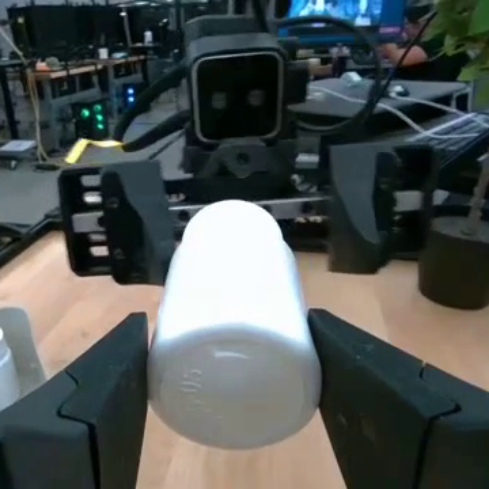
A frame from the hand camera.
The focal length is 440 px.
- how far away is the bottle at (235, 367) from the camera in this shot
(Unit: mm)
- About 92 millimeters
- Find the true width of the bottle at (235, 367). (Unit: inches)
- About 1.3 inches
